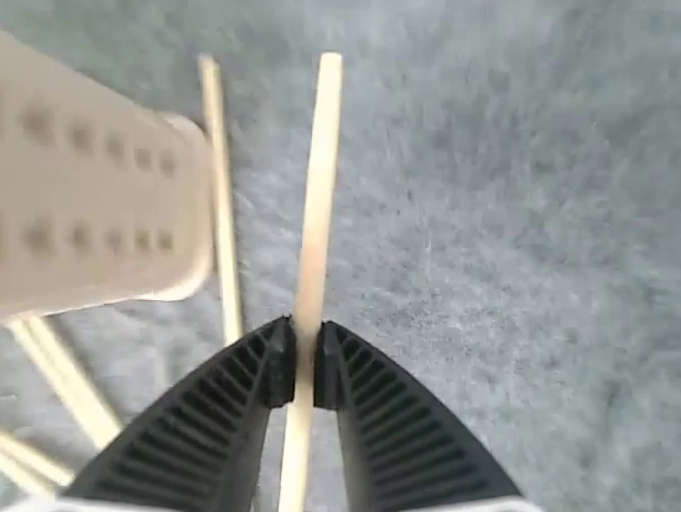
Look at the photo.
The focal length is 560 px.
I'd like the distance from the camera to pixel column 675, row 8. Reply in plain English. Somewhere near 18.7 centimeters.
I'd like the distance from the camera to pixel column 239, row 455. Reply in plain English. Somewhere near 9.1 centimeters.
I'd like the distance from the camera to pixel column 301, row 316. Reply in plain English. Somewhere near 13.0 centimeters.
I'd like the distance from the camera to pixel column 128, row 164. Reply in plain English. Somewhere near 16.8 centimeters.
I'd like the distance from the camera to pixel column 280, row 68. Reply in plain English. Somewhere near 21.4 centimeters.
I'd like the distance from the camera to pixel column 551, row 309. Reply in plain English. Somewhere near 19.9 centimeters.
